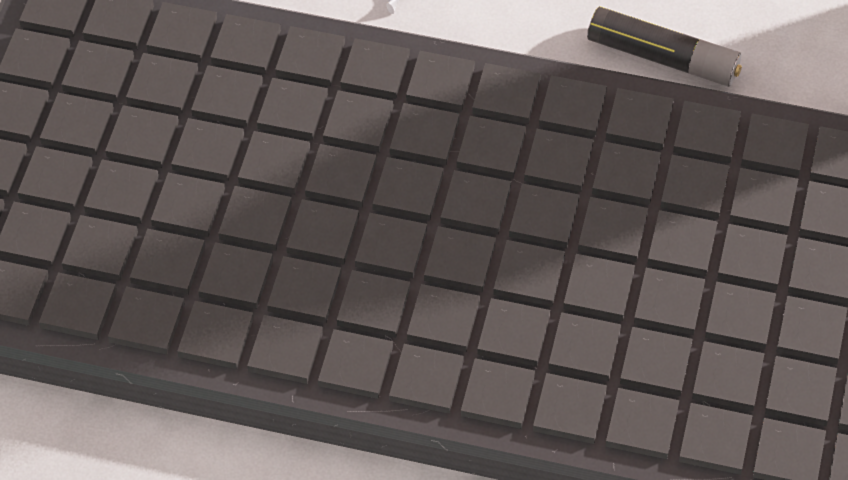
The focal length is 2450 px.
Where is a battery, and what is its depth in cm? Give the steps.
Position in the image: (664, 46)
Edges: (590, 21), (740, 71)
Apparent size = sqrt((740 - 590)^2 + (71 - 21)^2) = 158 px
Real size ≈ 4.5 cm
Distance = focal length * real size / apparent size = 2450 * 4.5 / 158 = 69.8 cm
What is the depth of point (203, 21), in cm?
69.9
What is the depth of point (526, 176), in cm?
66.9
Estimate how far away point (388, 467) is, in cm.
63.8
